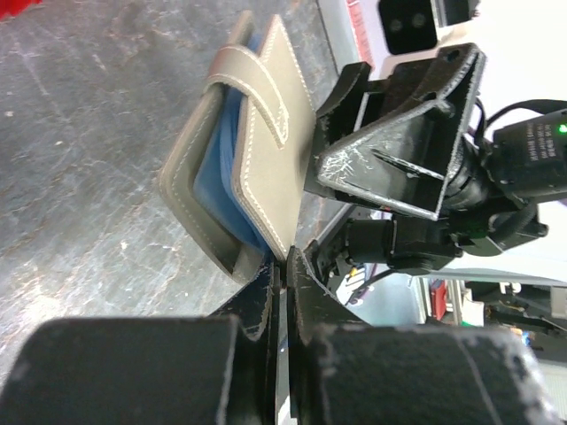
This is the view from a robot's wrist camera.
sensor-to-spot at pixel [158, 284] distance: 253 mm
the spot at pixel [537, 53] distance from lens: 533 mm
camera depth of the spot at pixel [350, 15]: 473 mm
